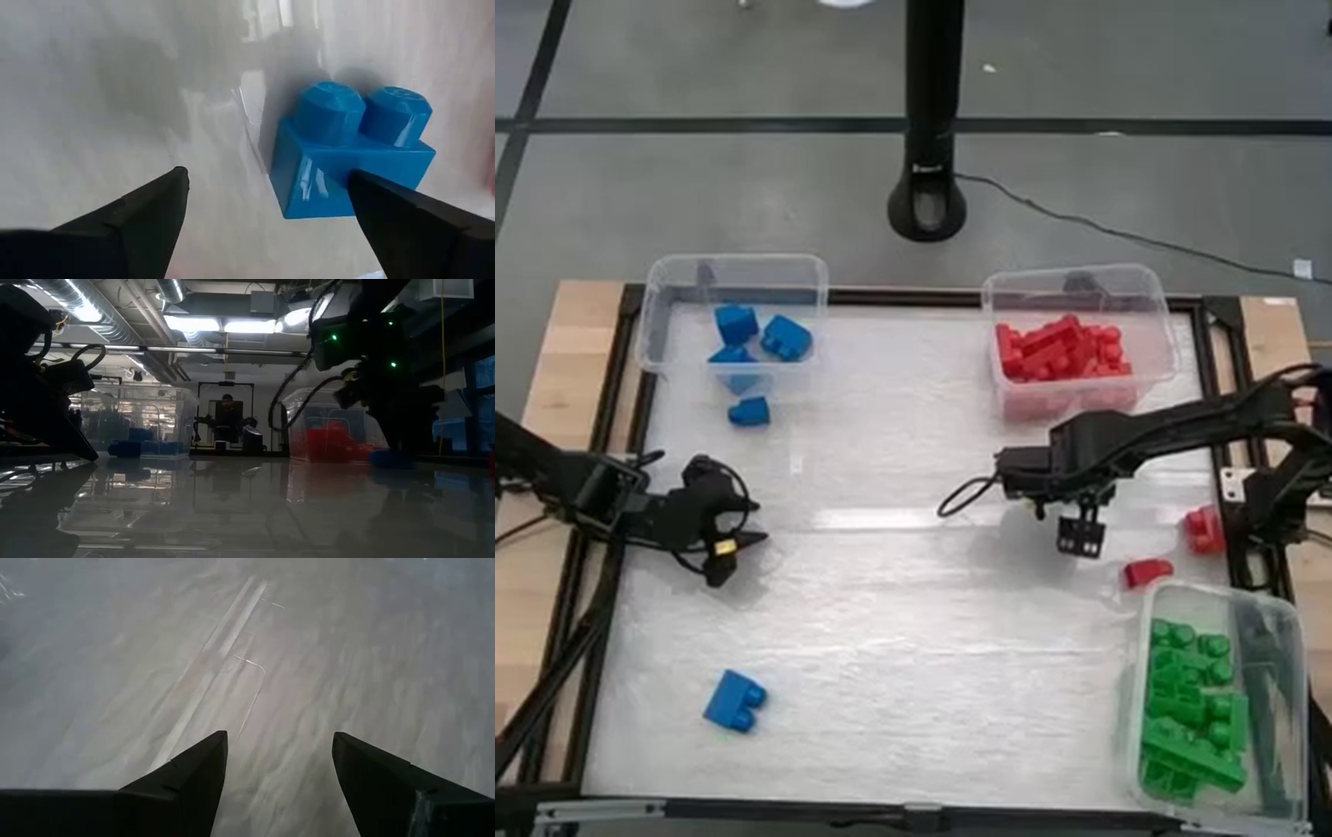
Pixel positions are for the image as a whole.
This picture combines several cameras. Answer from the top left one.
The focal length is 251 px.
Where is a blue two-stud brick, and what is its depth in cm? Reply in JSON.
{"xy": [348, 151], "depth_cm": 10.6}
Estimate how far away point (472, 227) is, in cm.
5.8
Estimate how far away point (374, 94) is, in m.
0.117
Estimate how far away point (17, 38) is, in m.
0.096
